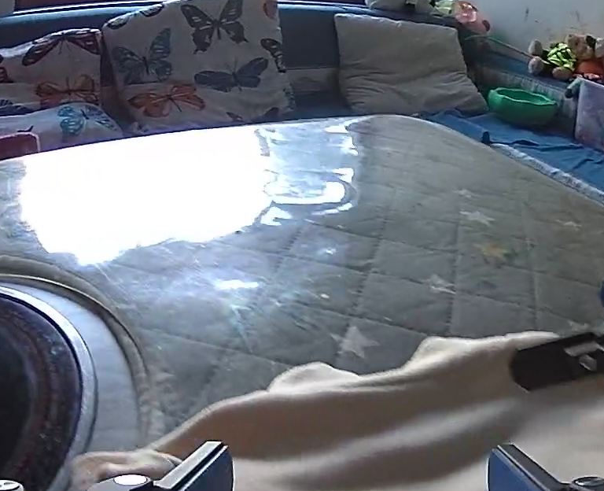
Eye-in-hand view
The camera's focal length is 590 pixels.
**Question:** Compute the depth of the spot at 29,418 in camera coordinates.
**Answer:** 234 millimetres.

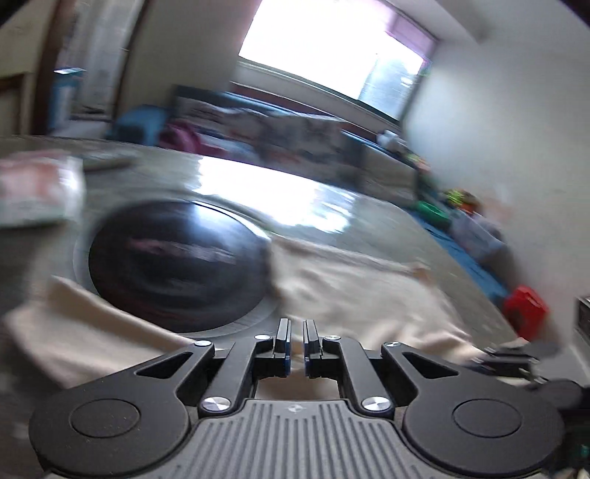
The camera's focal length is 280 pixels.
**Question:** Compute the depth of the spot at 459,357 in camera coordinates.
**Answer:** 286 millimetres.

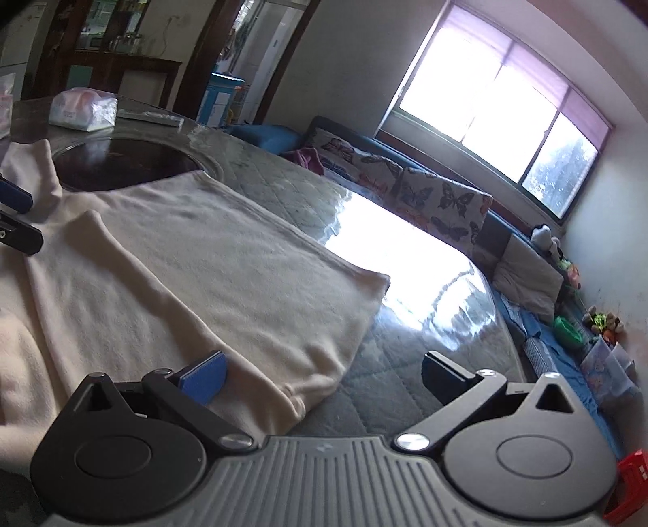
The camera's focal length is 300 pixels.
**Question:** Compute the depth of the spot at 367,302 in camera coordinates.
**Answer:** 279 millimetres.

